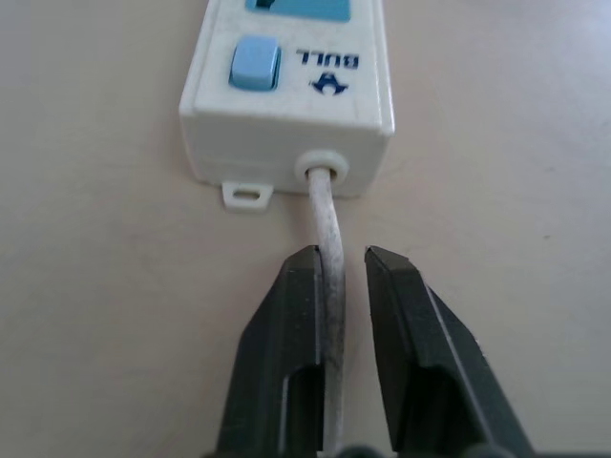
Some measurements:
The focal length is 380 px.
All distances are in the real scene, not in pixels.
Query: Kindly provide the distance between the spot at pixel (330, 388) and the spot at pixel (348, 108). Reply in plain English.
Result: The 3D distance between the spot at pixel (330, 388) and the spot at pixel (348, 108) comes to 7.1 centimeters.
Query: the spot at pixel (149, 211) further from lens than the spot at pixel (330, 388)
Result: yep
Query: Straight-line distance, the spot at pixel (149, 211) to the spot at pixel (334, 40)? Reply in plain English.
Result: Between the spot at pixel (149, 211) and the spot at pixel (334, 40), the distance is 7.8 centimeters.
